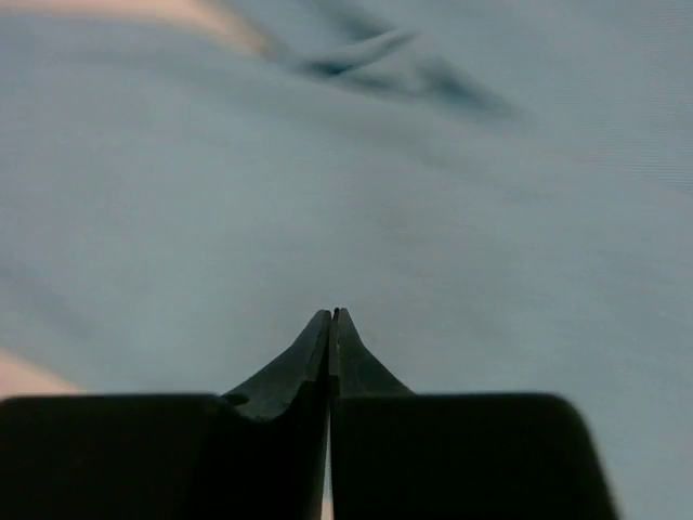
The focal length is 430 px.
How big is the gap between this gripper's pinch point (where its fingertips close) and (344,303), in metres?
0.090

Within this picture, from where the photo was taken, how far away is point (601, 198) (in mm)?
203

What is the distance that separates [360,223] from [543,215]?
9.2cm

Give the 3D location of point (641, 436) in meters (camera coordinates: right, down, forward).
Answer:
(0.150, 0.089, 0.217)

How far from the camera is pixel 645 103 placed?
0.632 feet

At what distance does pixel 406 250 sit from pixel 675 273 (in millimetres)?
128

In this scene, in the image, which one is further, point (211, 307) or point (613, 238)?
point (211, 307)

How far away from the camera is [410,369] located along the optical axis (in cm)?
24.1

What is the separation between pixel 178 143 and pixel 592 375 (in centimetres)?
26.0

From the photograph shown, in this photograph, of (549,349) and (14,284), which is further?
(14,284)

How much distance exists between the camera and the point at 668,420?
21.2 centimetres

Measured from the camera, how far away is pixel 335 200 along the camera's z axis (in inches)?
9.10

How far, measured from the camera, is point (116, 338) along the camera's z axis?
0.287 meters

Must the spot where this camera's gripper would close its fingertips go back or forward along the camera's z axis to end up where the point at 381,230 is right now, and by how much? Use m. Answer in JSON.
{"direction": "forward", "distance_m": 0.079}

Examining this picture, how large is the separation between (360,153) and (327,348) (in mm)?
143

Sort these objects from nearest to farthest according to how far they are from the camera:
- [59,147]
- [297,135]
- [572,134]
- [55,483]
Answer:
[55,483]
[572,134]
[297,135]
[59,147]

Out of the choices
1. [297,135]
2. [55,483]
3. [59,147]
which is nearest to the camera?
[55,483]

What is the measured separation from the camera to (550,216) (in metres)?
0.210

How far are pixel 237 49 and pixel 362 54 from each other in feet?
0.231

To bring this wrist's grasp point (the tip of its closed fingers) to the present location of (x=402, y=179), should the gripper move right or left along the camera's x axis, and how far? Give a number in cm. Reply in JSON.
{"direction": "right", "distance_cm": 3.3}

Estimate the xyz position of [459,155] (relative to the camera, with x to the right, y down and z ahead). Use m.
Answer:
(0.056, -0.054, 0.215)

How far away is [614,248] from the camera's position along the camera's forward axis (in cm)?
20.5

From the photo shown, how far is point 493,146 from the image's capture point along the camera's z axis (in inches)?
8.32

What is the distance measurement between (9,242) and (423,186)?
0.291m

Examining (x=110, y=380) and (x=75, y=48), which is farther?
(x=110, y=380)

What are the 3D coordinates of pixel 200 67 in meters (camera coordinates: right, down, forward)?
(-0.083, -0.109, 0.237)

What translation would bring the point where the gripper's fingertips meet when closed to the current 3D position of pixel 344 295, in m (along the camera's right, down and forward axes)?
(0.003, -0.001, 0.089)
